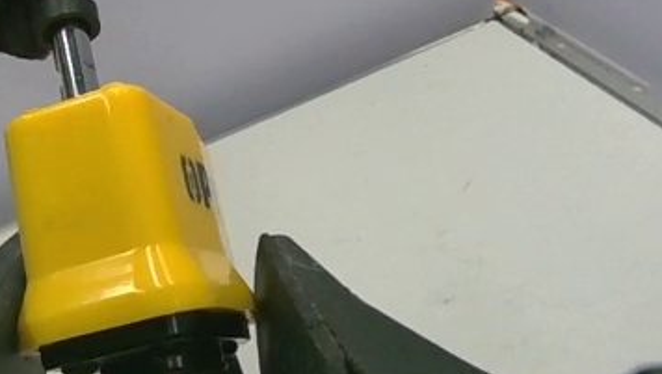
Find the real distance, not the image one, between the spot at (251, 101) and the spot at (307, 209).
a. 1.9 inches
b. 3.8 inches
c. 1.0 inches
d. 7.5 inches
d.
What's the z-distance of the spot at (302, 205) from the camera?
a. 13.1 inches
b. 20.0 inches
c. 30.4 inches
c.
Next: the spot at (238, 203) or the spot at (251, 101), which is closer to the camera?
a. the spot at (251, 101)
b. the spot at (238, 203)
b.
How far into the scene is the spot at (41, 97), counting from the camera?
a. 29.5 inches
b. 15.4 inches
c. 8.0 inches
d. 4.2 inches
a.
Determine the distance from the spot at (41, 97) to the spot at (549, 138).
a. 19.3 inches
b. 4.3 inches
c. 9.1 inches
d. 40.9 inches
a.
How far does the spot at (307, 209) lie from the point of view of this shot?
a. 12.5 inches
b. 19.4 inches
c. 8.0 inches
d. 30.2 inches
d.
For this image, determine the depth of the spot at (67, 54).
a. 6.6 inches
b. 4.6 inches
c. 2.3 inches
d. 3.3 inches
b.
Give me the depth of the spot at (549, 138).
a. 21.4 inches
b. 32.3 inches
b.
